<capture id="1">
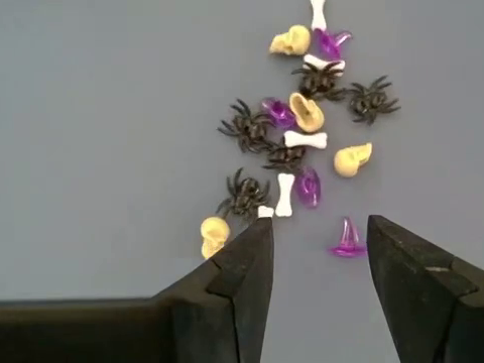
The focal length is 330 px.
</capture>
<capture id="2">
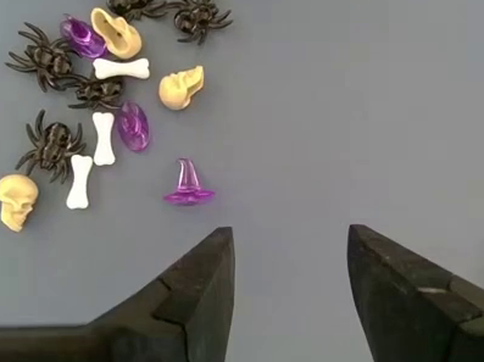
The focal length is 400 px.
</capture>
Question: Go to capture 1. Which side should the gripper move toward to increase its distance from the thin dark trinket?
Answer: left

